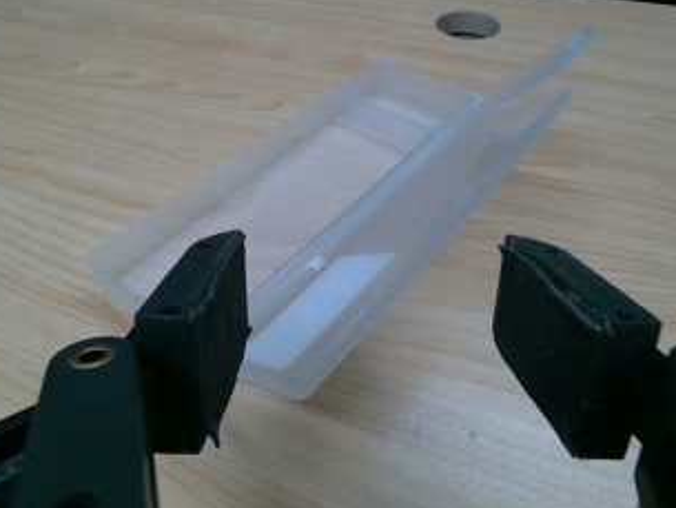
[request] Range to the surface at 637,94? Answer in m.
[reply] The depth is 0.309 metres.
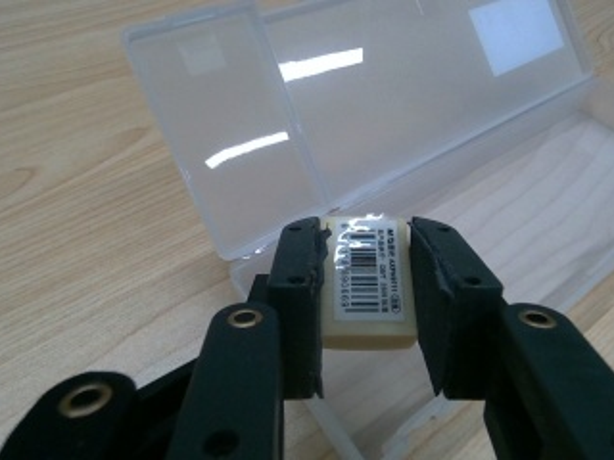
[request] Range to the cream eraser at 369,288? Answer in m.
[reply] The depth is 0.089 metres.
